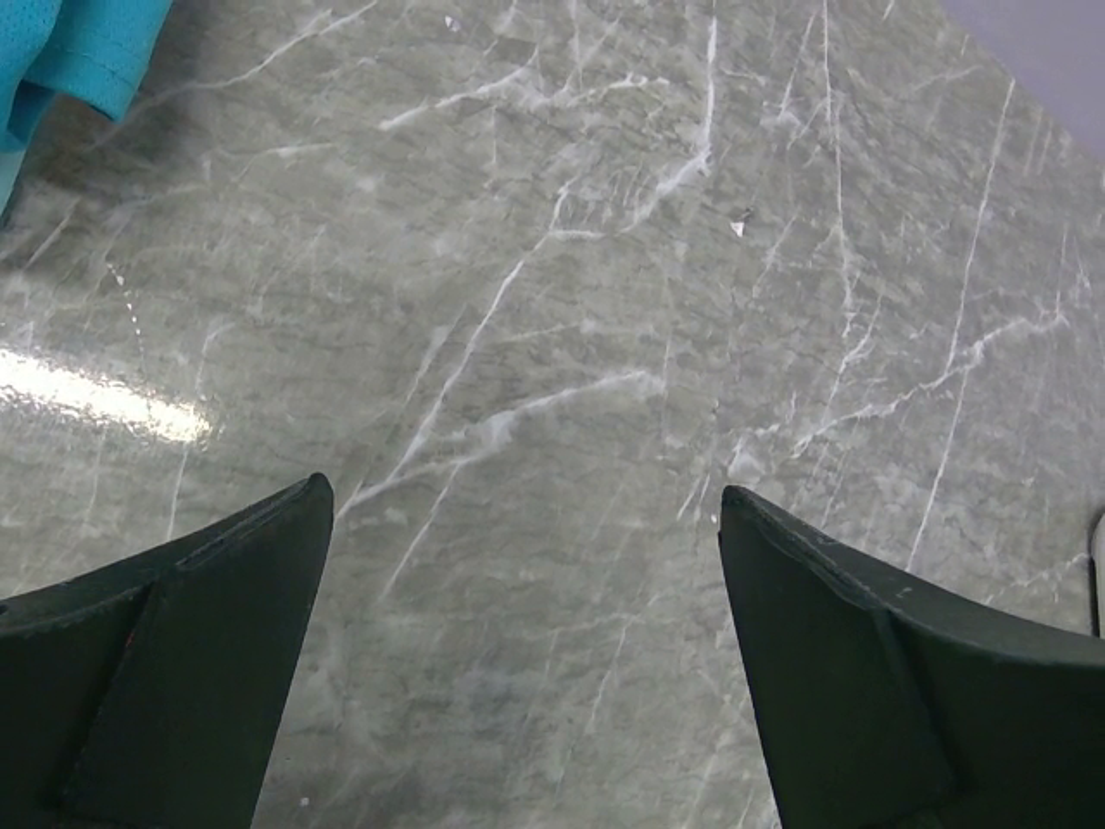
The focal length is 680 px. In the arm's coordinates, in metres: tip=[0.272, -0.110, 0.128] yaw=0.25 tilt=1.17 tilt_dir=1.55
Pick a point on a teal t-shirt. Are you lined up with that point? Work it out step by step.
Teal t-shirt: at (87, 50)
Spot straight below the gripper: (368, 523)
Offset right in the image ~ -0.096 m
Offset up in the image ~ 0.104 m
Image right, in the arm's axes = (cos(yaw), sin(yaw)) = (cos(0.25), sin(0.25)) = (0.969, 0.247)
Image up, in the arm's axes = (-sin(yaw), cos(yaw)) = (-0.247, 0.969)
Move = offset right * image right + offset up * image up = -0.096 * (0.969, 0.247) + 0.104 * (-0.247, 0.969) = (-0.119, 0.077) m
Goal = tip + move = (0.272, -0.110) + (-0.119, 0.077) = (0.153, -0.033) m
Distance to move = sqrt((-0.119)**2 + 0.077**2) = 0.142 m
Lined up (within 0.02 m)? 0.142 >= 0.02, so no
